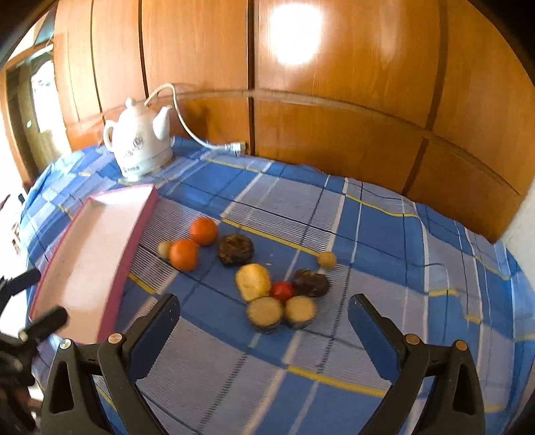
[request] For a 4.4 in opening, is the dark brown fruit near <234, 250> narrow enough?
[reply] yes
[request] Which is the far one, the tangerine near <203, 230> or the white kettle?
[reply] the white kettle
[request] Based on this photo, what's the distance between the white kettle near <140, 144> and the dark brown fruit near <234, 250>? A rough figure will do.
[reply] about 13 in
